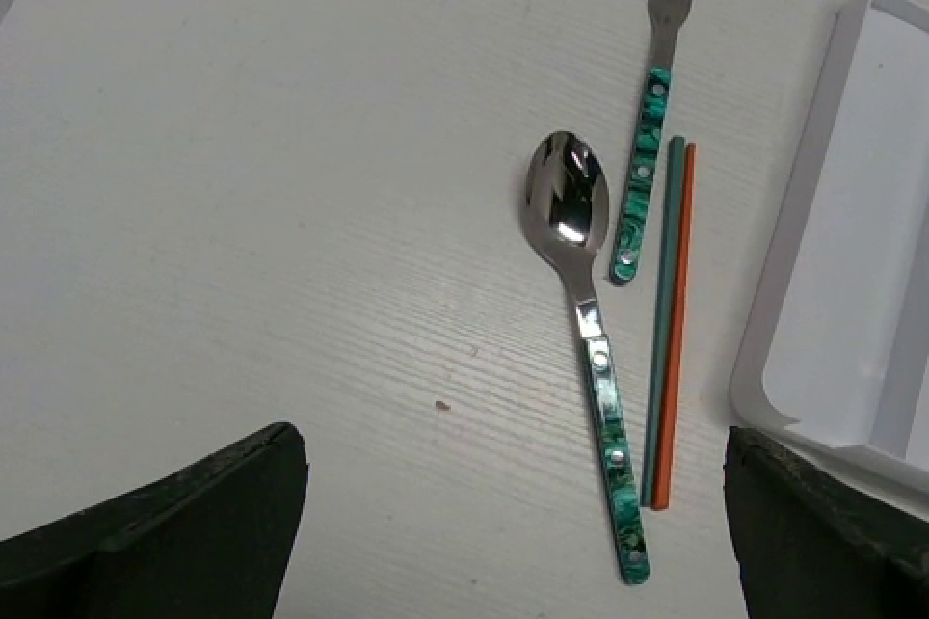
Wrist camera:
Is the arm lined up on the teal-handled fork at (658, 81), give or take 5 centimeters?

No

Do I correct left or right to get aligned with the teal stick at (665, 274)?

Right

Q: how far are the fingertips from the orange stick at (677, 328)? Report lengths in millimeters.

236 millimeters

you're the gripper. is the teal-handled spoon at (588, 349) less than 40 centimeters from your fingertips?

Yes

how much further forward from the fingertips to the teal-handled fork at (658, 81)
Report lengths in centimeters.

28 centimeters

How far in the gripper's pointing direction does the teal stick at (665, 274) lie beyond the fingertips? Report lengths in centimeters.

19 centimeters

